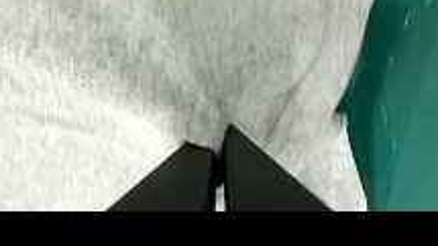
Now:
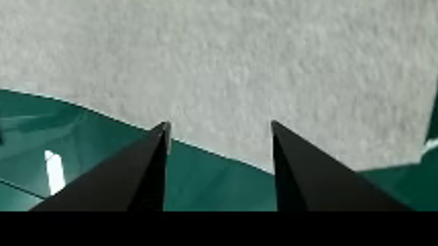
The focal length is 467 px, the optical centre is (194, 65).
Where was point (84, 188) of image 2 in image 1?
on the gripper
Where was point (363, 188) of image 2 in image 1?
on the gripper
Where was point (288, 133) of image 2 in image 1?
on the gripper
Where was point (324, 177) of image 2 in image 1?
on the gripper
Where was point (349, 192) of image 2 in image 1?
on the gripper
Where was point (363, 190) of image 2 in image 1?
on the gripper
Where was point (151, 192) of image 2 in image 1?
on the gripper
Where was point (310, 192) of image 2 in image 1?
on the gripper
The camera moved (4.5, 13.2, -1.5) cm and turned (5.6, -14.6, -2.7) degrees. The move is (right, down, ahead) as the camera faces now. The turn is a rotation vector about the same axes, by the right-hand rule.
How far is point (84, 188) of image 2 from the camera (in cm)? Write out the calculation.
Match in image 1: it moves with the camera, so can't triangulate
Depth by eye ≈ 11.5 cm
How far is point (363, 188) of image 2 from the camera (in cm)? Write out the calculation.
Match in image 1: it moves with the camera, so can't triangulate
Depth by eye ≈ 11.2 cm
